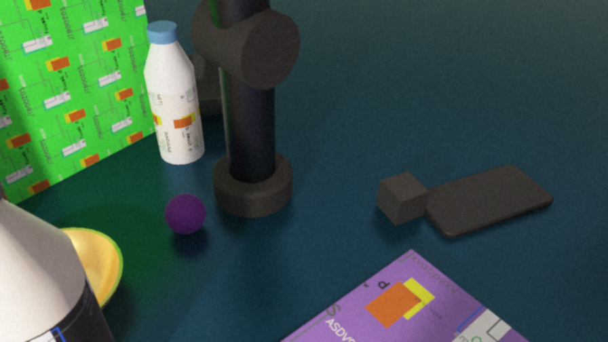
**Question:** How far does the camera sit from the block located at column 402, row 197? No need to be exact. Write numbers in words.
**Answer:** forty-seven centimetres

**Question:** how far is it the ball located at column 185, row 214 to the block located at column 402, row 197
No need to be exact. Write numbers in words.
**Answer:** twenty-one centimetres

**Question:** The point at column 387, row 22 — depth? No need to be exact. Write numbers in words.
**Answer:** ninety-one centimetres

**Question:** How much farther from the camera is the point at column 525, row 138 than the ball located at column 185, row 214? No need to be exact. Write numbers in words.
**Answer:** seventeen centimetres

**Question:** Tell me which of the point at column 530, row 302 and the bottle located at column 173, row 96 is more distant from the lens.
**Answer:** the bottle located at column 173, row 96

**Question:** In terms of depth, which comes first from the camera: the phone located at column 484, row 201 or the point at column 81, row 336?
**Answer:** the point at column 81, row 336

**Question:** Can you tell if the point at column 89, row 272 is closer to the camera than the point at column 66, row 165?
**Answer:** yes

